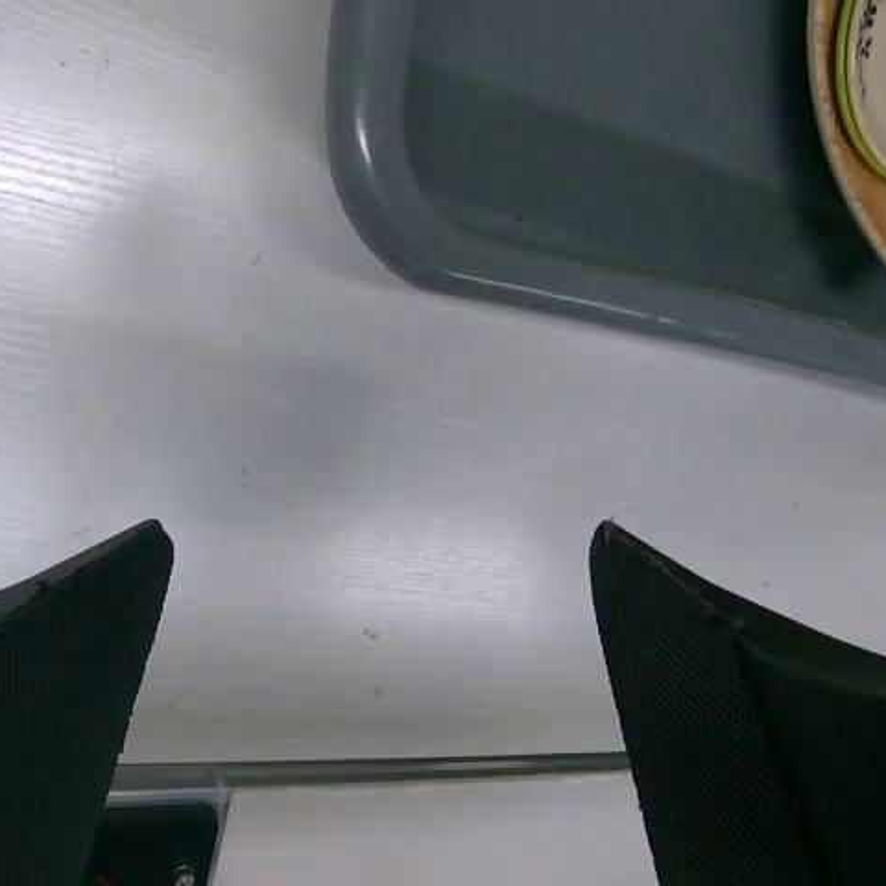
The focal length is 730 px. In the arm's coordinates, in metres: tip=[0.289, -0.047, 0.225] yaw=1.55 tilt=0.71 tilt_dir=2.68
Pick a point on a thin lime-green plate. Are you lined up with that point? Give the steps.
Thin lime-green plate: at (840, 93)
Spot straight below the gripper: (238, 381)
Offset right in the image ≈ 0.302 m
Offset up in the image ≈ 0.140 m
Image right, in the arm's axes = (cos(yaw), sin(yaw)) = (cos(1.55), sin(1.55)) = (0.021, 1.000)
Image up, in the arm's axes = (-sin(yaw), cos(yaw)) = (-1.000, 0.021)
Move = offset right * image right + offset up * image up = 0.302 * (0.021, 1.000) + 0.140 * (-1.000, 0.021) = (-0.134, 0.305) m
New position = tip + move = (0.289, -0.047) + (-0.134, 0.305) = (0.155, 0.258) m
Length of the move = sqrt((-0.134)^2 + 0.305^2) = 0.333 m
Lined up (within 0.02 m)? 0.333 >= 0.02, so no
